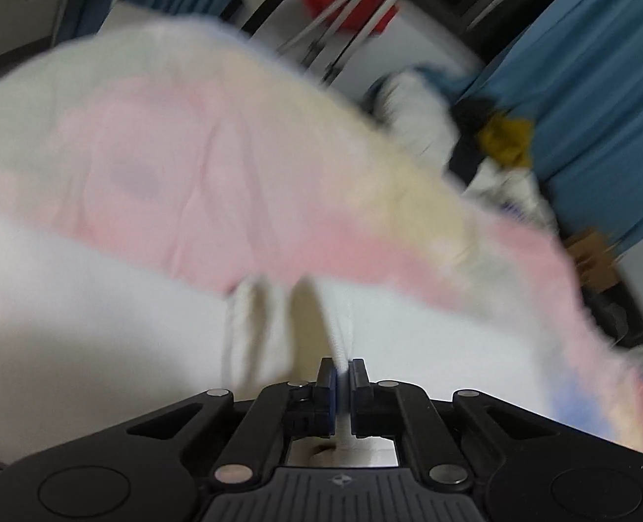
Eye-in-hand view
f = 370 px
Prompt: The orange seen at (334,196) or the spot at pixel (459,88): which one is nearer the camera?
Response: Orange not found

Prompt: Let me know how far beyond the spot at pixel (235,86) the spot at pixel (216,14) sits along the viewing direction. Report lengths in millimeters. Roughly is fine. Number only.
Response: 867

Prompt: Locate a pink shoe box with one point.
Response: No pink shoe box in view

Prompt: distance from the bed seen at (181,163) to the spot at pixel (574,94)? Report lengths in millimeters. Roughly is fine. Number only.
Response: 1604

